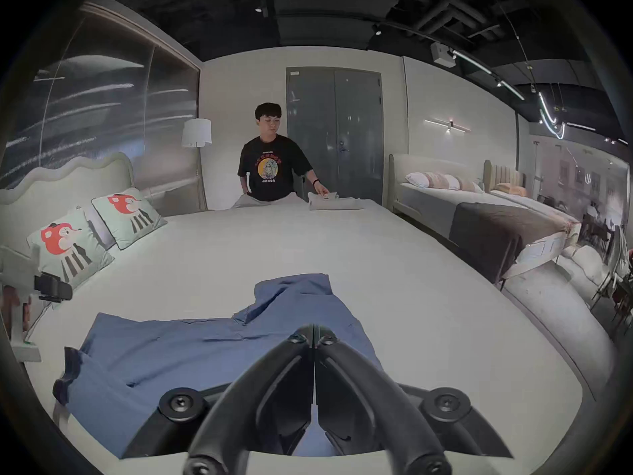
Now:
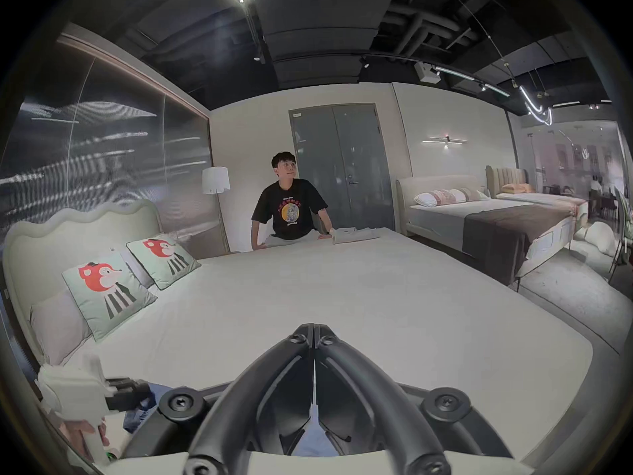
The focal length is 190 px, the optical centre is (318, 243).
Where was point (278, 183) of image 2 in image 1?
[259, 137]
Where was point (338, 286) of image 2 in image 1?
[302, 260]
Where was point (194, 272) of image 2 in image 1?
[158, 230]
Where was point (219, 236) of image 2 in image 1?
[195, 193]
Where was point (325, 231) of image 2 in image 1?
[305, 195]
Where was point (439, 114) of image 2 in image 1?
[447, 98]
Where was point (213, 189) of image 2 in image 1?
[193, 143]
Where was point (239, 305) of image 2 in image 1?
[186, 273]
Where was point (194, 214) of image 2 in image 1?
[171, 169]
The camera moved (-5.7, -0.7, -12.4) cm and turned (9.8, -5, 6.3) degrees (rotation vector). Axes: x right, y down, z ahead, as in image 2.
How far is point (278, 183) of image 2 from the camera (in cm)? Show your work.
In image 1: (259, 137)
Lens distortion: too large to triangulate
Depth ≈ 159.0 cm
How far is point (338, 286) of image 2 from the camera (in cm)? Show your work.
In image 1: (302, 260)
Lens distortion: small
Without the rotation = (302, 260) rotated by (-9.8, 5, -6.3) degrees = (322, 294)
Parallax in x = 322 - 338 = -16 px
Pixels from centre = 322 - 318 = 4 px
Depth = (focal length · move right - pixels from centre · move ahead) / parallax = (190 · (-5.7) - 4 · (-12.4)) / (-16) = (-1083 - (-49.6)) / (-16) = -1033.4 / (-16) = 64.6 cm
